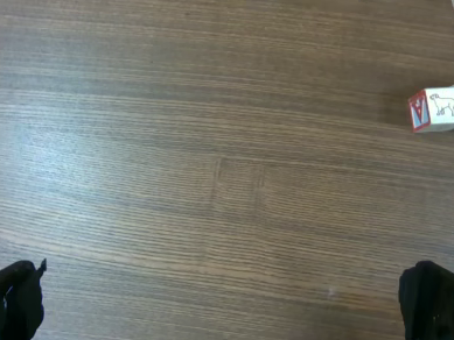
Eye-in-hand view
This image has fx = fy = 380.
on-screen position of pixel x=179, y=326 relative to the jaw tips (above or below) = below
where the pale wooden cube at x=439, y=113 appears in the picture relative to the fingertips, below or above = above
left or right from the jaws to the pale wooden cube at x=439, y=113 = right
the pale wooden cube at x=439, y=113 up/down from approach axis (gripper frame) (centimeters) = 3.1 down
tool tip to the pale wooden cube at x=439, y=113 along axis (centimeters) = 20.1
